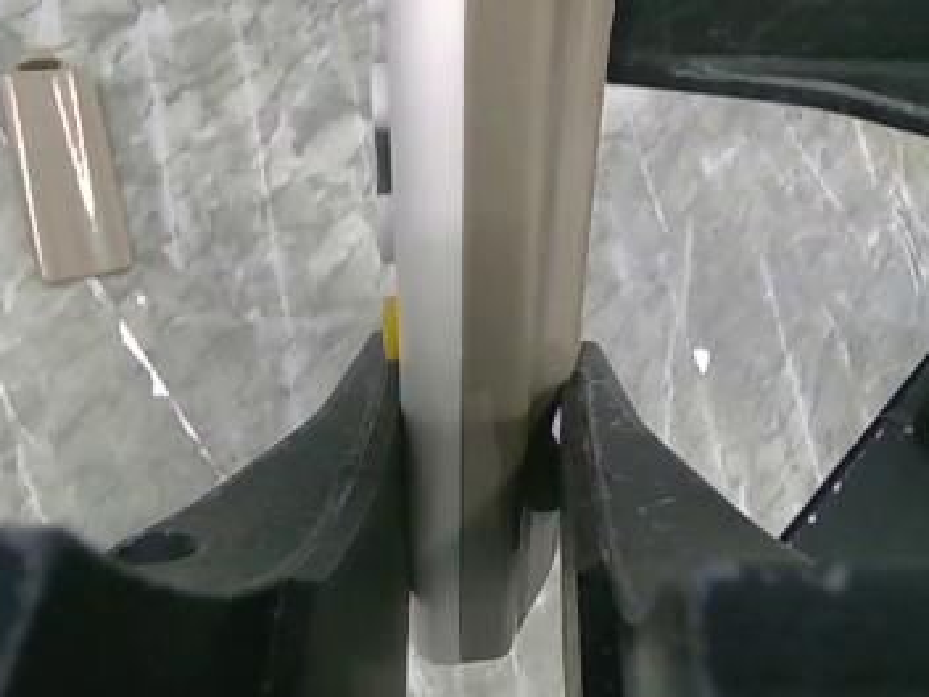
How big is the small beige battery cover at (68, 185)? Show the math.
Actual span ≈ 6.0 cm
Edge pixels: (42, 57), (88, 277)
Apparent span = sqrt((88 - 42)^2 + (277 - 57)^2) = 225 px
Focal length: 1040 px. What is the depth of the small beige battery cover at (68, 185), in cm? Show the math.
Distance from the camera = focal length * actual span / apparent span = 1040 * 6.0 / 225 = 27.7 cm
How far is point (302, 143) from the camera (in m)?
0.318
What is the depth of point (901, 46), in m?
0.107
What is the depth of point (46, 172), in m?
0.268
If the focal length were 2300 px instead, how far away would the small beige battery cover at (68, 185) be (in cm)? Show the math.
Distance from the camera = focal length * actual span / apparent span = 2300 * 6.0 / 225 = 61.3 cm
